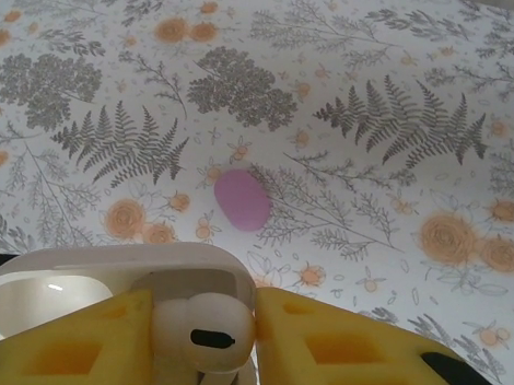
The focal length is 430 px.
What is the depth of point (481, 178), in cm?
37.9
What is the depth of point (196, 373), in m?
0.091
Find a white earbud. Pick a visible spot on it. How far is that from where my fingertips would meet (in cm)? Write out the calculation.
Where the fingertips would meet: at (204, 308), depth ≈ 9.3 cm
White earbud: at (203, 329), depth ≈ 8.5 cm
Ahead = object depth − fingertip depth = 8.5 − 9.3 = -0.8 cm
Right of the fingertips ≈ 0.0 cm
Down from the fingertips ≈ 0.1 cm
Straight-line distance = √(ahead² + right² + down²) = √((-0.8)² + 0.0² + 0.1²) = 0.8 cm
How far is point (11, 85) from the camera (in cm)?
53.1
